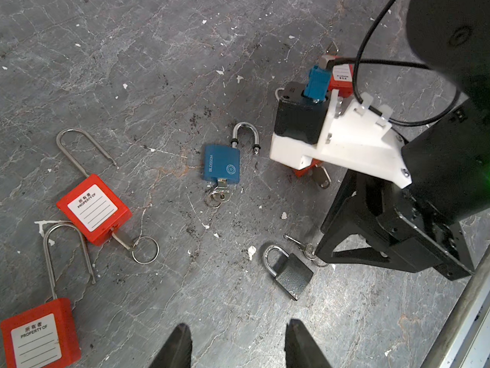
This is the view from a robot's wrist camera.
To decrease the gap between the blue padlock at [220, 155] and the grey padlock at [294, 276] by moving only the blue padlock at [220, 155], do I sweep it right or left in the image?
Right.
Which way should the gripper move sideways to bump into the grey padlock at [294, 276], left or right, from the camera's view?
Right.
